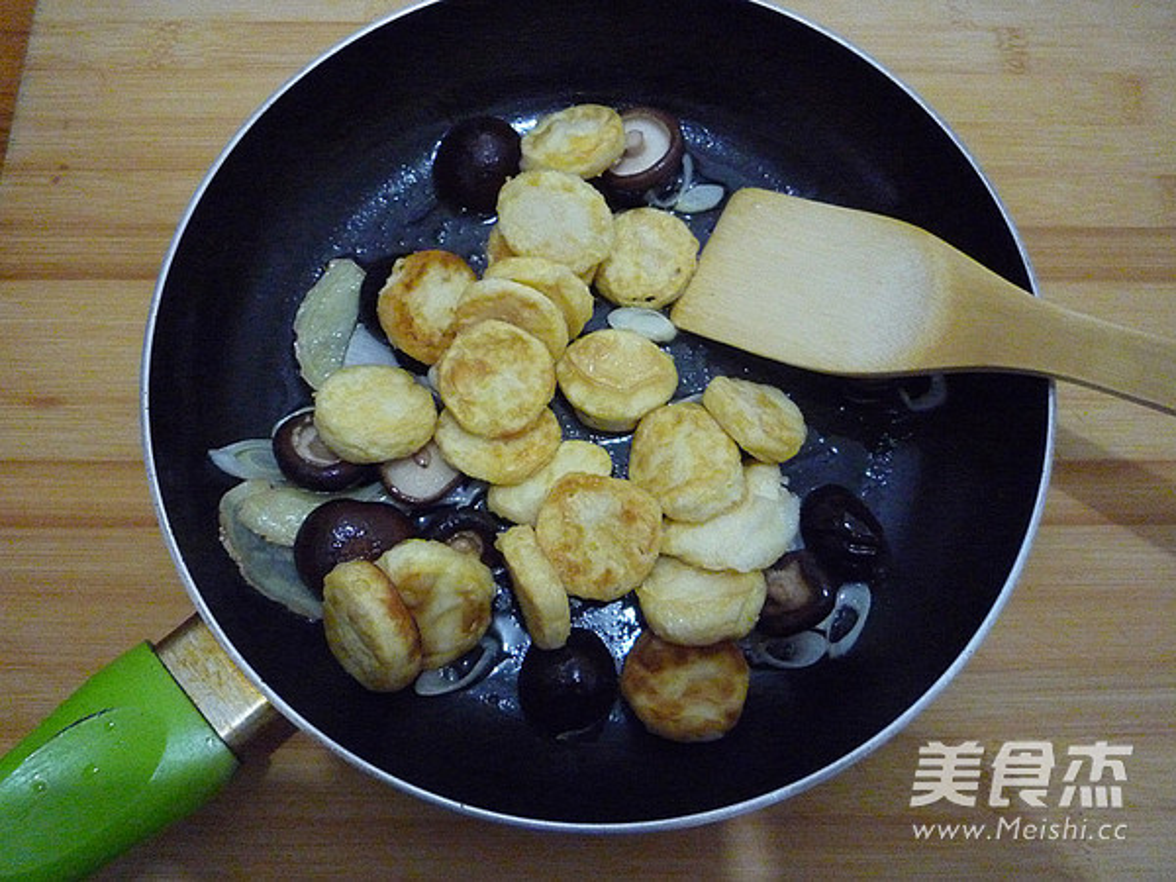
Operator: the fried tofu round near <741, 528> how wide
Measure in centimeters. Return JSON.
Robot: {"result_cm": 4.2}
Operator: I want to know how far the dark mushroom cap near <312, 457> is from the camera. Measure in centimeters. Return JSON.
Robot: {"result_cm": 35.8}
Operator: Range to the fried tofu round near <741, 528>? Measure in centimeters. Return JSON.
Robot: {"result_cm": 35.4}
